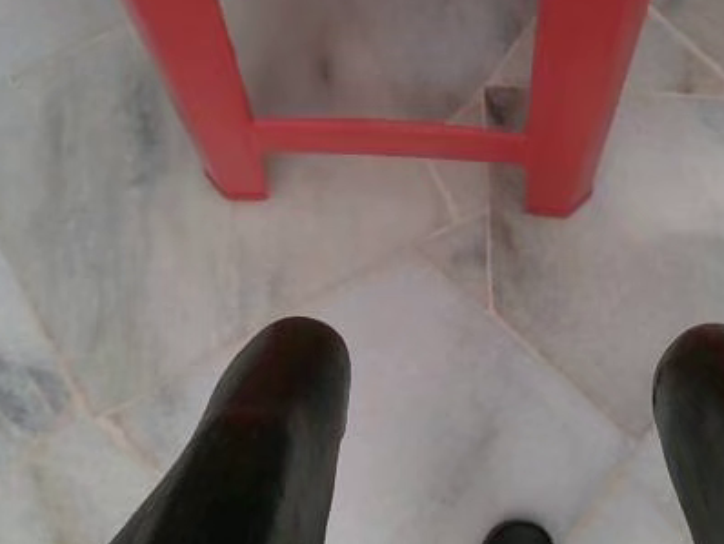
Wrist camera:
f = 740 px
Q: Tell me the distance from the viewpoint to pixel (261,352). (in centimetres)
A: It's roughly 9.4 centimetres from the lens.
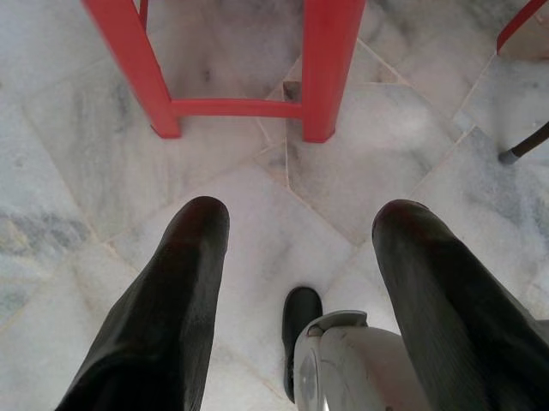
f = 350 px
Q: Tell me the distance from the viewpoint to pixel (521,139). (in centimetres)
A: It's roughly 65.9 centimetres from the lens.
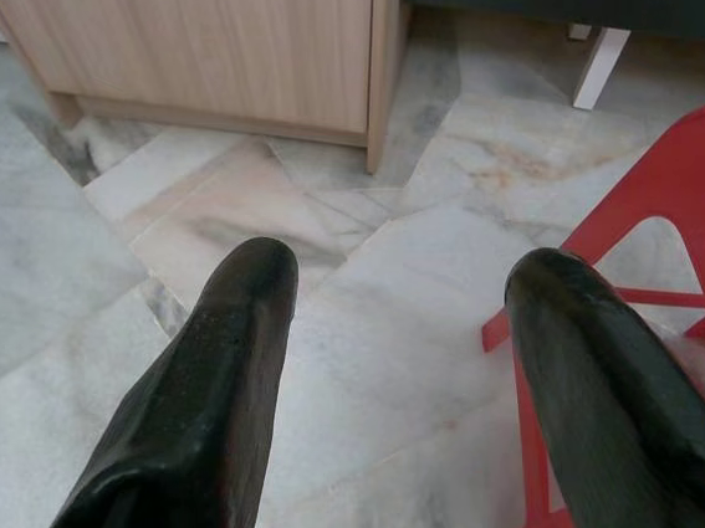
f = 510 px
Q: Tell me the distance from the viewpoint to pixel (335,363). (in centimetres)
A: It's roughly 66.2 centimetres from the lens.
